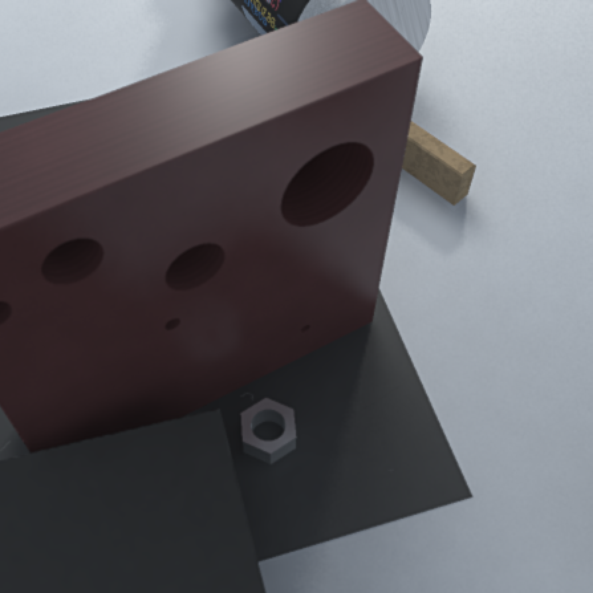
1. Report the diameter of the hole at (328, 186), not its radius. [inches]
1.3
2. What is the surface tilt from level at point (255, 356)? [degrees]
90
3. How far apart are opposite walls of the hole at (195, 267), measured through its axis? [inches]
0.8
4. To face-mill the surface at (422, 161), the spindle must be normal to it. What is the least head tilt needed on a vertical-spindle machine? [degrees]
90
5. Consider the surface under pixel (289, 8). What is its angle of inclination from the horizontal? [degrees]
61
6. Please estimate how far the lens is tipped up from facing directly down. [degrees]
34
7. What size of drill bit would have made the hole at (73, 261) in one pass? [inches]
0.7
